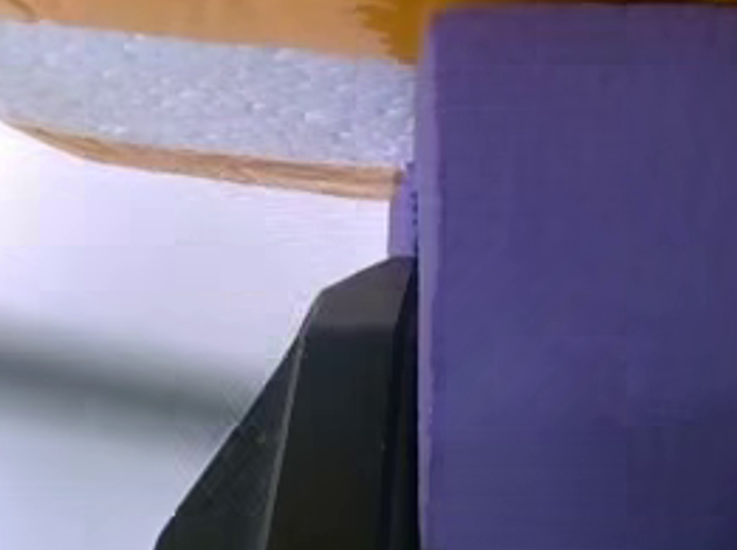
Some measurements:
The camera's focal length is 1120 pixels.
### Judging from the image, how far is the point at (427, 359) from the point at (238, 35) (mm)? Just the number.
23

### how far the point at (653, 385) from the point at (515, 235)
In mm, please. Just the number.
12

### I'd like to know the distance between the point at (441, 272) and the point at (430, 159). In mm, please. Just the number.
6

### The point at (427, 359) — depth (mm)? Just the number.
62

